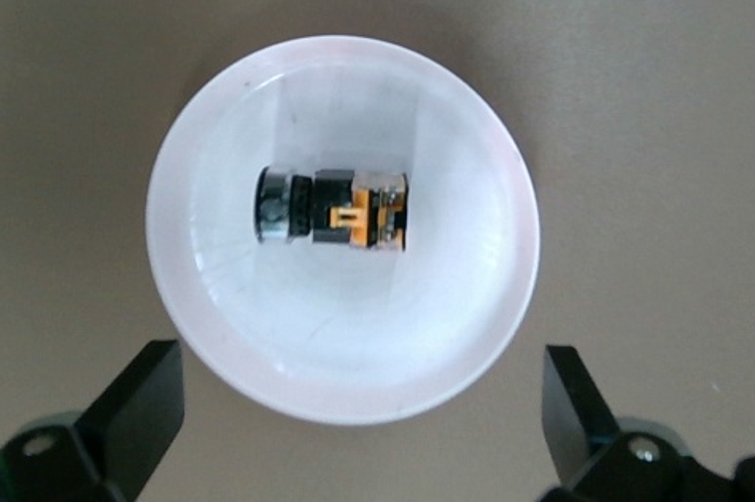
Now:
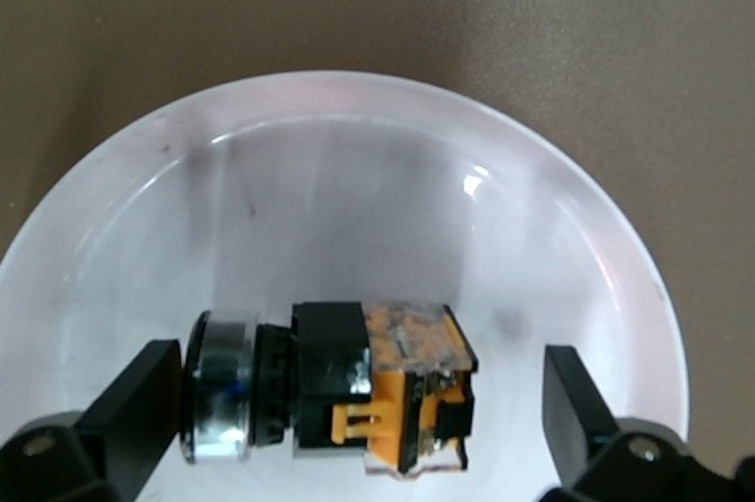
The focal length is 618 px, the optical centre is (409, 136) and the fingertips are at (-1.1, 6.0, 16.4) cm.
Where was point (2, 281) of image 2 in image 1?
[160, 161]
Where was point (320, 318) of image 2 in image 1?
[329, 174]
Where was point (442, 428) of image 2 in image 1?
[391, 224]
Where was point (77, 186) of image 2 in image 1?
[199, 105]
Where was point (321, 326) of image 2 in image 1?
[328, 176]
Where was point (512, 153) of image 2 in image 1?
[439, 84]
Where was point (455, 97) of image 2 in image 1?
[407, 52]
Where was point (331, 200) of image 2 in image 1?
[338, 111]
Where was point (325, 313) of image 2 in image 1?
[332, 173]
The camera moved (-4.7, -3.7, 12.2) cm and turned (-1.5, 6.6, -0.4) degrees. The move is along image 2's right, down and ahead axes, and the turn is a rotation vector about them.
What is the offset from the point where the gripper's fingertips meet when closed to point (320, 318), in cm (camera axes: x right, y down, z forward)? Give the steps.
Match in image 1: (329, 174)
Lens distortion: small
Corrected for the turn = (329, 174) rotated by (1.5, -6.6, 0.4) degrees = (255, 158)
Disparity in y = 158 - 318 = -160 px
Pixels from centre = 158 - 136 = 22 px
Depth = (focal length · move down - pixels from centre · move ahead) / disparity = (618 · (-3.7) - 22 · 12.2) / (-160) = (-2286.6 - 268.4) / (-160) = -2555 / (-160) = 16.0 cm
Right of the camera = (x - centre x) · depth / focal length = (320 - 409) · 16.0 / 618 = -2.3 cm
Down from the camera = (y - centre y) · depth / focal length = (318 - 136) · 16.0 / 618 = 4.7 cm
Offset = (right, down, depth) - fingertips = (-2.3, 4.7, 16.0) - (-1.1, 6.0, 16.4) = (-1.2, -1.3, -0.4) cm
Between the fingers? maybe
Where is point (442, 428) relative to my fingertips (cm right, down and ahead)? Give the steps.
Match in image 1: (391, 224)
Lens distortion: small
Corrected for the turn = (391, 224) rotated by (1.5, -6.6, 0.4) degrees = (319, 208)
Disparity in y = 208 - 428 = -220 px
Pixels from centre = 208 - 136 = 72 px
Depth = (focal length · move down - pixels from centre · move ahead) / disparity = (618 · (-3.7) - 72 · 12.2) / (-220) = (-2286.6 - 878.4) / (-220) = -3165 / (-220) = 14.4 cm
Right of the camera = (x - centre x) · depth / focal length = (442 - 409) · 14.4 / 618 = 0.8 cm
Down from the camera = (y - centre y) · depth / focal length = (428 - 136) · 14.4 / 618 = 6.8 cm
Offset = (right, down, depth) - fingertips = (0.8, 6.8, 14.4) - (-1.1, 6.0, 16.4) = (1.9, 0.8, -2.0) cm
Between the fingers? yes
